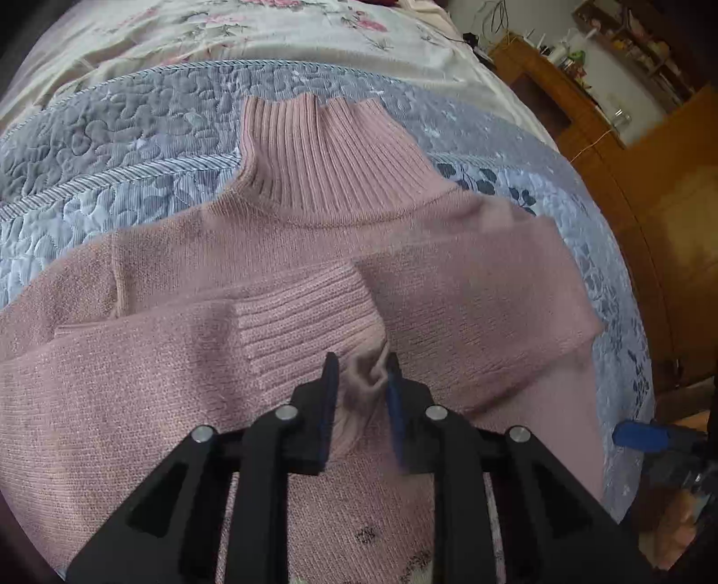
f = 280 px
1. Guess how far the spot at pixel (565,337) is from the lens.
20.4 cm.
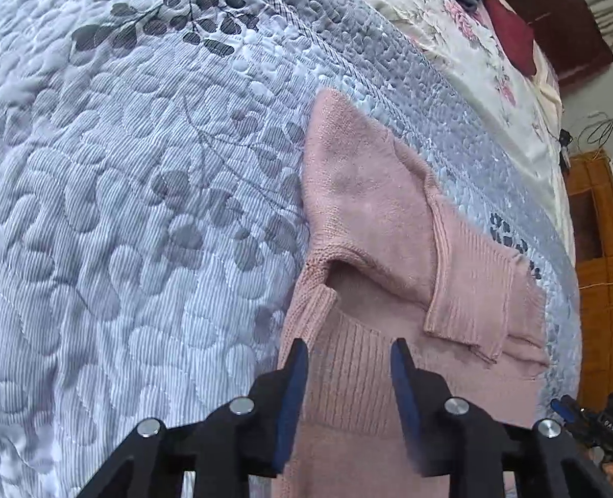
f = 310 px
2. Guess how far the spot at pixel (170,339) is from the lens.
14.5 cm.
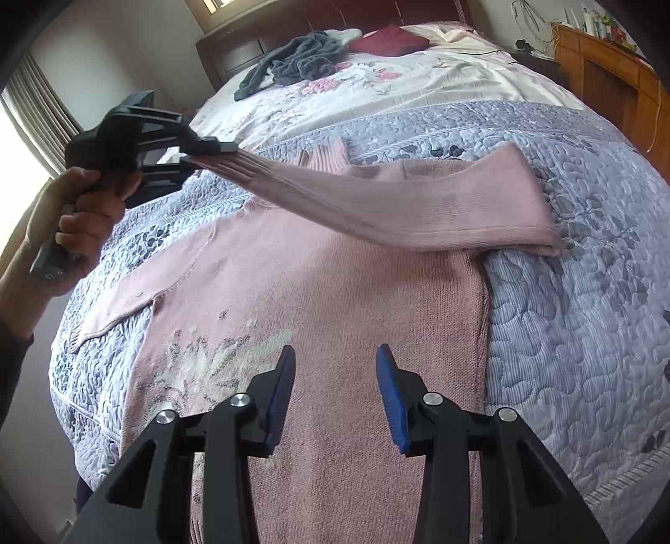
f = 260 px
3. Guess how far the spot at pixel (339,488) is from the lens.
14.9 cm.
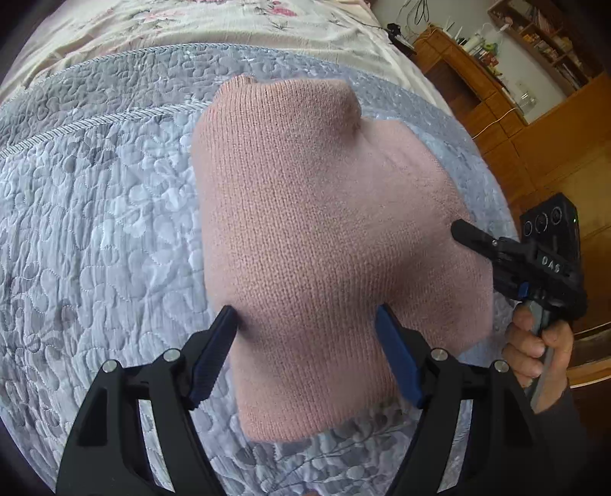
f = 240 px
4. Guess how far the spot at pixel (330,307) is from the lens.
11.7 cm.
